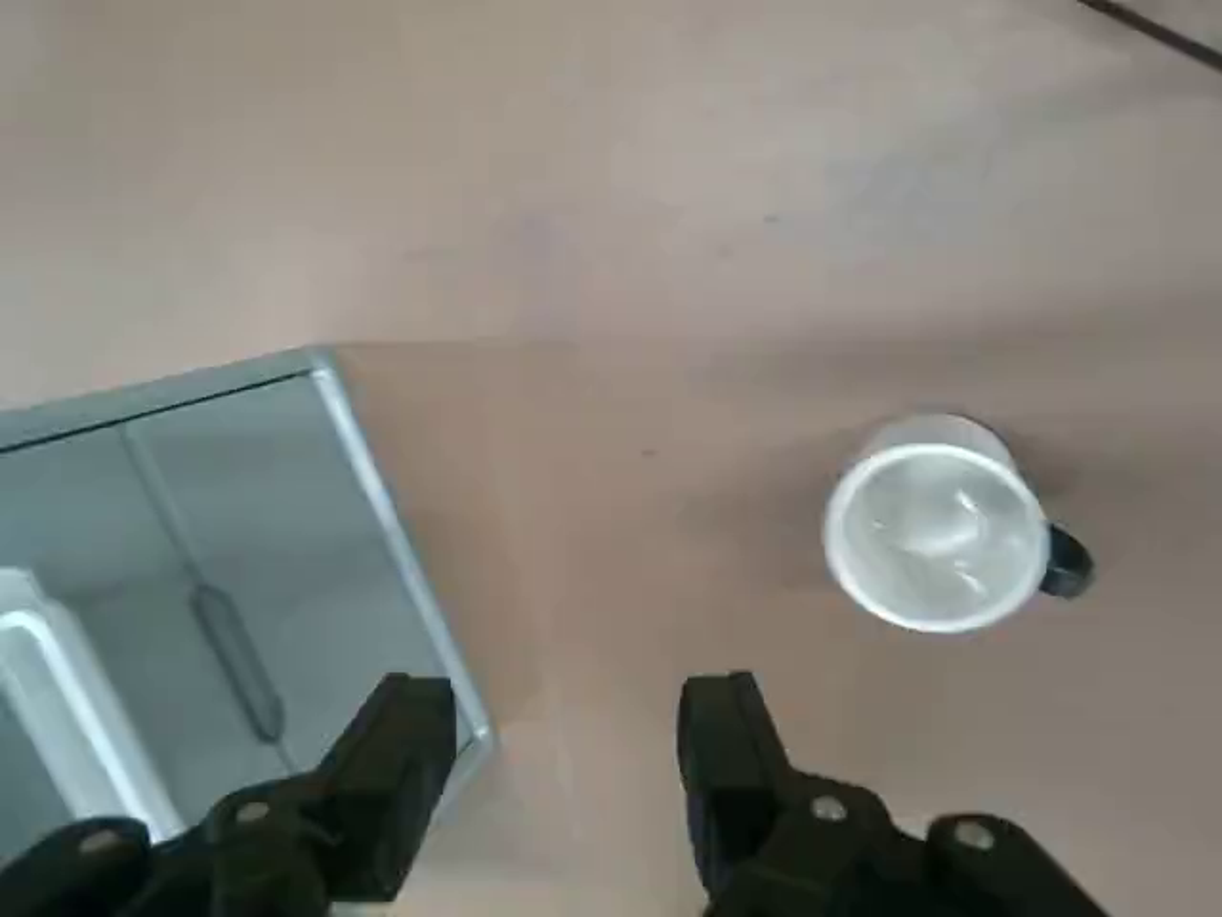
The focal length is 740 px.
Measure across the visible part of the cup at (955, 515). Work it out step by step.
Real size: about 9.6 cm
Edges: (842, 588), (1020, 475)
Size in the image = sqrt((1020 - 842)^2 + (588 - 475)^2) = 211 px
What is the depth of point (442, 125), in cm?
46.8
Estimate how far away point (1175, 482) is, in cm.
37.6
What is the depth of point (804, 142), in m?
0.393
